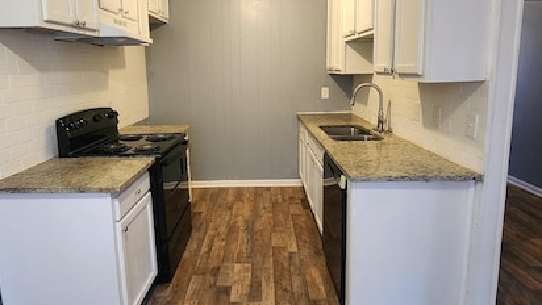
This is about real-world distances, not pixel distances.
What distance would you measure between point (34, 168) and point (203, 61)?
7.90 feet

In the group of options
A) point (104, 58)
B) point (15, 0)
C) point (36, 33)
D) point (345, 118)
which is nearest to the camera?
point (15, 0)

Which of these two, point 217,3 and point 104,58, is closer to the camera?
point 104,58

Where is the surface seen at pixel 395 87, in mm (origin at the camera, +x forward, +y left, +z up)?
(2894, -1000, 533)

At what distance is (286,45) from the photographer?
13.2 feet

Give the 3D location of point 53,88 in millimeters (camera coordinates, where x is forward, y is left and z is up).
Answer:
(2216, 1392, 410)

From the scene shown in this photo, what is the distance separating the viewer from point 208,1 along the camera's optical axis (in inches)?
153

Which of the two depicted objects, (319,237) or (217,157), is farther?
(217,157)

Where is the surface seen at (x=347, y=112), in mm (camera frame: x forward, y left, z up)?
(4238, -903, 485)

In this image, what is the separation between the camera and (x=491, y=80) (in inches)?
68.7

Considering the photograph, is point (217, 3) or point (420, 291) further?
point (217, 3)

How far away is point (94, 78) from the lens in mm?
2784

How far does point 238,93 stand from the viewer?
162 inches

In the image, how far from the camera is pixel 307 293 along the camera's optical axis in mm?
2369

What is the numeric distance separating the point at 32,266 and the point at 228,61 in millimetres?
2853

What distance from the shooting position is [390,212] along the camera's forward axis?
1.93 metres

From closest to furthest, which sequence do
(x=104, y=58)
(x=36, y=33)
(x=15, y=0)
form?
(x=15, y=0) → (x=36, y=33) → (x=104, y=58)

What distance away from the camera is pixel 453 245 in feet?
6.55

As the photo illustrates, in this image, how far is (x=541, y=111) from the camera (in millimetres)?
4026

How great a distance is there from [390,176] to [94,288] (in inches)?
62.3

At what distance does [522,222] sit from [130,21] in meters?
3.79

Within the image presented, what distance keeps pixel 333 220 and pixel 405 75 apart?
96 cm

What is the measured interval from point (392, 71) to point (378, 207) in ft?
2.60
